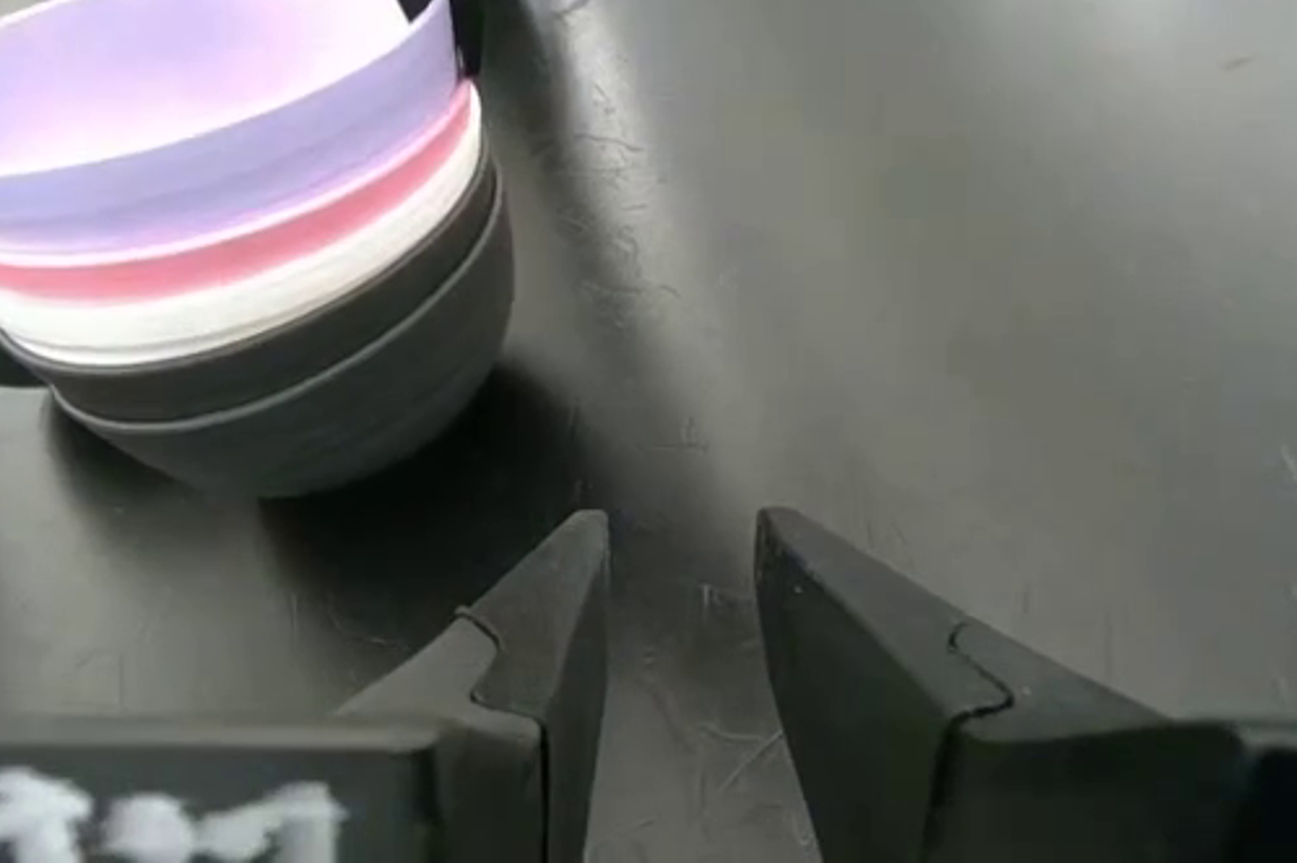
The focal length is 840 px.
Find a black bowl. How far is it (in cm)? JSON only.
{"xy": [310, 437], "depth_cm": 21.1}
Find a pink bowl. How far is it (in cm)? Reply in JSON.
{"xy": [146, 274], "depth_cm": 16.9}
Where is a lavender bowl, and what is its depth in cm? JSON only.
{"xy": [198, 92], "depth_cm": 26.7}
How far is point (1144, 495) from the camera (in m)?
0.21
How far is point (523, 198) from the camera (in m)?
0.39
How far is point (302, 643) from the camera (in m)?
0.25
